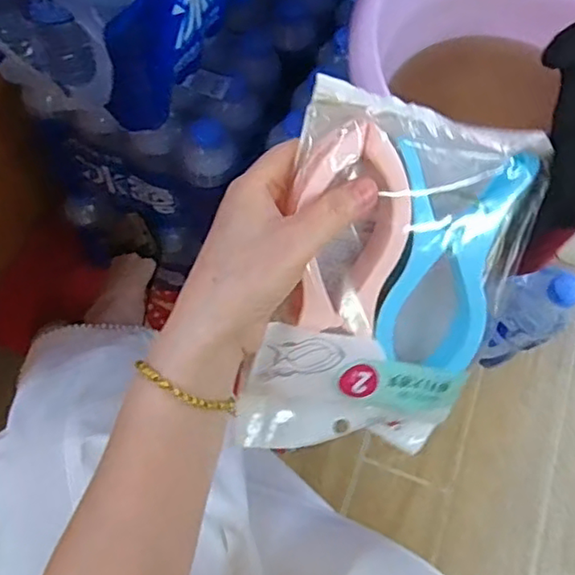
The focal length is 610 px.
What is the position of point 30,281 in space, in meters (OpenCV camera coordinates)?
(-0.396, -0.010, 0.932)

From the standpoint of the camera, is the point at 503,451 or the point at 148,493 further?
the point at 503,451

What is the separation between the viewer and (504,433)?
1.02 metres

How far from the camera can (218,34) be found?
63.9 centimetres

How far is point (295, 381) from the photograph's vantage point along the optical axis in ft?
1.12

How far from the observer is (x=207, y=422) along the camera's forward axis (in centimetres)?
30.9

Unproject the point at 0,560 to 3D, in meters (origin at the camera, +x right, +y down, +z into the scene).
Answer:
(-0.187, 0.178, 0.402)

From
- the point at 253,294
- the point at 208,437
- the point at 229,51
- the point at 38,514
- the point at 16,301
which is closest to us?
the point at 253,294

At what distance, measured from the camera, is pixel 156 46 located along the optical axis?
51.4 cm

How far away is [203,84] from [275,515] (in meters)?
0.42

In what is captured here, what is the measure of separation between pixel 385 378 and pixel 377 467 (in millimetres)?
674

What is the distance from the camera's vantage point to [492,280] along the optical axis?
0.34 meters

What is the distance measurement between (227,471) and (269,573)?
0.09 metres

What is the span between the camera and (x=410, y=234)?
32.7cm

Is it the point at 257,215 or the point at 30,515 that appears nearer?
the point at 257,215

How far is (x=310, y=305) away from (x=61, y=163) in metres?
0.52

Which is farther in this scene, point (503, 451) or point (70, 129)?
point (503, 451)

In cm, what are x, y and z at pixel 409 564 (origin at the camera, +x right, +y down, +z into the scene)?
(10.3, 23.4, 52.3)

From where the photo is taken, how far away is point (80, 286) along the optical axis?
1.04 metres

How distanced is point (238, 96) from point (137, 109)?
122 millimetres

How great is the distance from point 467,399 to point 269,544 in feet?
2.04

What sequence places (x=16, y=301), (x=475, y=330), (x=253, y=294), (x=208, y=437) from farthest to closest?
(x=16, y=301), (x=475, y=330), (x=208, y=437), (x=253, y=294)

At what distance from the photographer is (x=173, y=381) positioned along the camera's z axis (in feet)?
0.92
